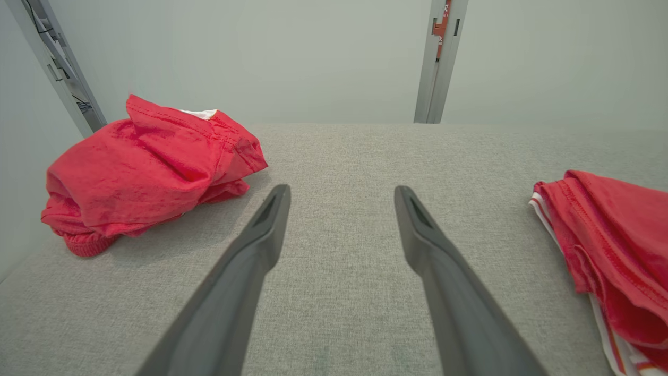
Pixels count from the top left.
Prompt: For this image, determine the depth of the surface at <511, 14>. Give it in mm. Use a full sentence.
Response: The distance from the camera to the surface at <511, 14> is 563 mm.

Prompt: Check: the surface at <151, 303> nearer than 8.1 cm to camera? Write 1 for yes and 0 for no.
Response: 0

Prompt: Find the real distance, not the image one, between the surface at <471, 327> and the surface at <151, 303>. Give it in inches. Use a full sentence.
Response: The surface at <471, 327> and the surface at <151, 303> sit about 8.9 in from each other.

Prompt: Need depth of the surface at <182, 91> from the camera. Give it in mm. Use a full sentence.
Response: The camera sees the surface at <182, 91> at a depth of 729 mm.

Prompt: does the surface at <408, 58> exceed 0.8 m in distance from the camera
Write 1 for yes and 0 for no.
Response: 0

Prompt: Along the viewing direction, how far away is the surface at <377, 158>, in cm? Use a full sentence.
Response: The z-distance from the camera to the surface at <377, 158> is 33.4 cm.

